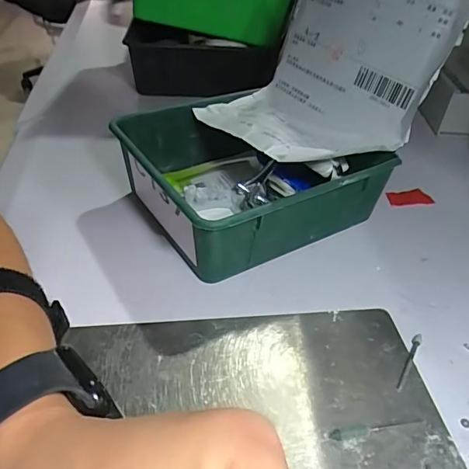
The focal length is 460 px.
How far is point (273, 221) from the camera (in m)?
0.33
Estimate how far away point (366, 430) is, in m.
0.23
